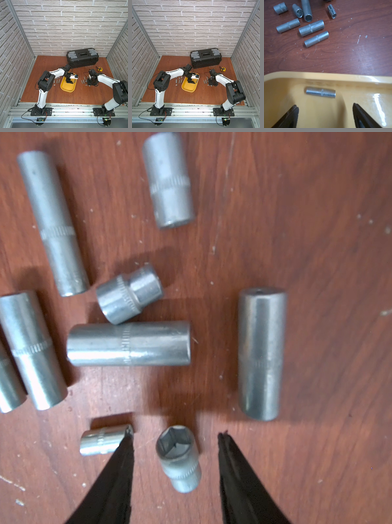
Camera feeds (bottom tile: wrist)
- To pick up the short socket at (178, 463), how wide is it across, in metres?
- 0.017 m
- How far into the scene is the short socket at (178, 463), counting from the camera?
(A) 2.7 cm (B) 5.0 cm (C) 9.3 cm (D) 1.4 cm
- C
